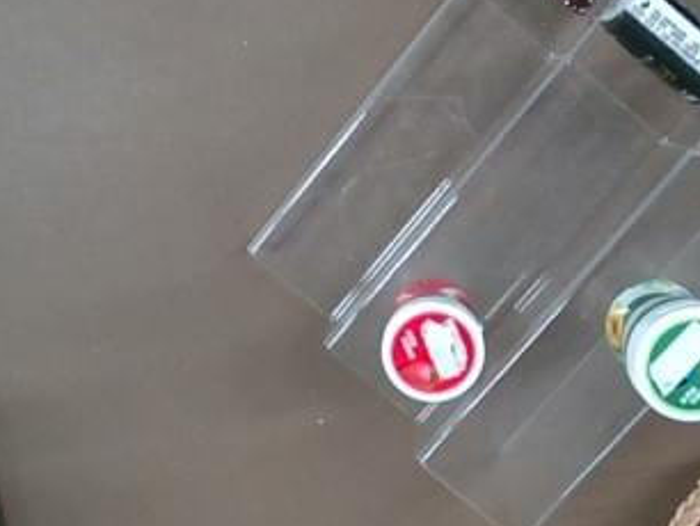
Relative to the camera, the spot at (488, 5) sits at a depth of 23.3 in.
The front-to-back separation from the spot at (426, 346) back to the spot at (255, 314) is 8.5 in.
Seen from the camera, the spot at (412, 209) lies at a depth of 24.5 in.
